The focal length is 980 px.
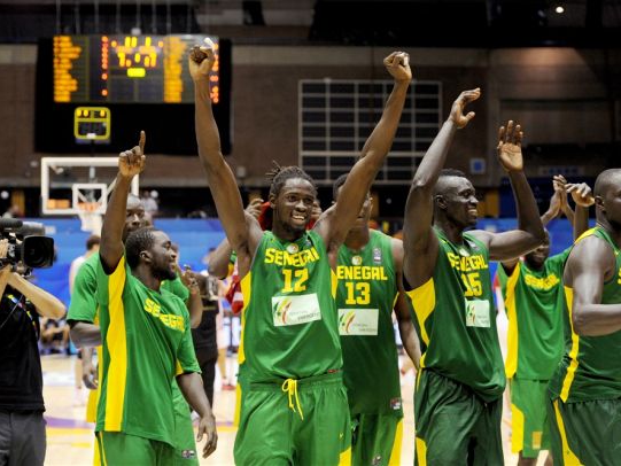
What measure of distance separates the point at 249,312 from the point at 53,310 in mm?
1169

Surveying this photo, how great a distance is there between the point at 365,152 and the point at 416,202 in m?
0.41

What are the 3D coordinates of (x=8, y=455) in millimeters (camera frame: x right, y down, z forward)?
(-1447, 1065, 4704)

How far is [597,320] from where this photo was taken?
4.21 m

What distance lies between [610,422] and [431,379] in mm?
881

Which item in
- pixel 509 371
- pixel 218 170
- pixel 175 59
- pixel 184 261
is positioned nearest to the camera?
pixel 218 170

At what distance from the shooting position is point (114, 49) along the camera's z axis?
13.2 meters

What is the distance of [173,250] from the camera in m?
5.14

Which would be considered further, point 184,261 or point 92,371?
point 184,261

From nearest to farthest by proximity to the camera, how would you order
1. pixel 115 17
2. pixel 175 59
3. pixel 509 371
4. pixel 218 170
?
pixel 218 170 < pixel 509 371 < pixel 175 59 < pixel 115 17

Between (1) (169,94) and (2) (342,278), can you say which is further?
(1) (169,94)

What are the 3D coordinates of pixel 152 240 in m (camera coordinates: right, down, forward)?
(-0.80, 0.04, 4.93)

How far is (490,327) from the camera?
466cm

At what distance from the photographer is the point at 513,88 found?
23.3m

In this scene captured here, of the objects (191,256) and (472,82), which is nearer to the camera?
(191,256)

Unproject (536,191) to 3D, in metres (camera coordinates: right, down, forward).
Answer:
(5.14, -0.95, 22.28)

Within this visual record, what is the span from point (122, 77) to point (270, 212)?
828 centimetres

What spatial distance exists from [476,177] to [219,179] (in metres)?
19.7

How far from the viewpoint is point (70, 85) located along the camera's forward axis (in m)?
13.2

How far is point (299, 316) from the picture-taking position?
4246 mm

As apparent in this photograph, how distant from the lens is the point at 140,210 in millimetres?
6255

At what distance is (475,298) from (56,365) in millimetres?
11576

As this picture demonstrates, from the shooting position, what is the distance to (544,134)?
23278mm
